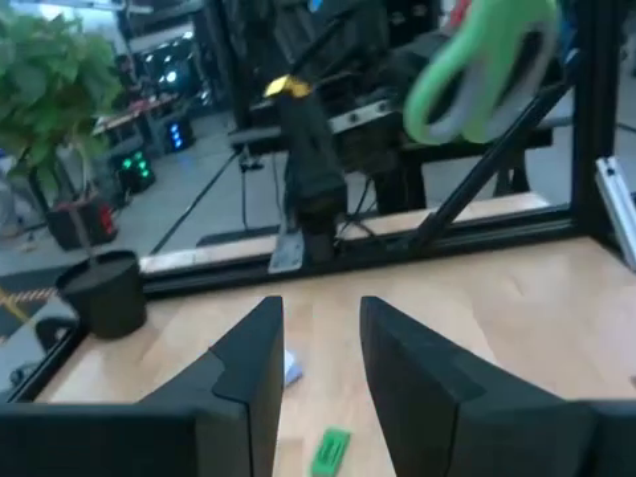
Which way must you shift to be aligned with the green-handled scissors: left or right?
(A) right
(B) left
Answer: A
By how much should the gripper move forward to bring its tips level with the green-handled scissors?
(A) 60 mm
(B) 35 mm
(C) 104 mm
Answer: C
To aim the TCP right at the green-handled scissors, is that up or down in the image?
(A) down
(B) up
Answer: B
